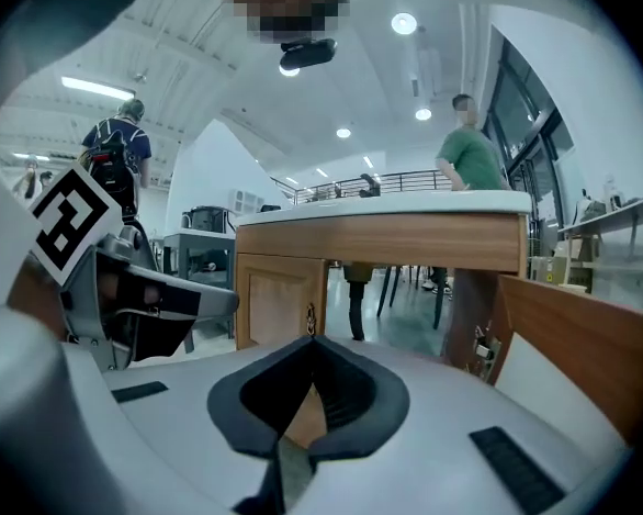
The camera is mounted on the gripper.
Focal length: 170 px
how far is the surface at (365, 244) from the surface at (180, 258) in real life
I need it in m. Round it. 1.01
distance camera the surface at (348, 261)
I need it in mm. 258
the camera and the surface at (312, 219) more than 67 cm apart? nope
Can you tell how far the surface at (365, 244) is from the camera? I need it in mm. 239
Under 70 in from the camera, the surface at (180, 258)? yep
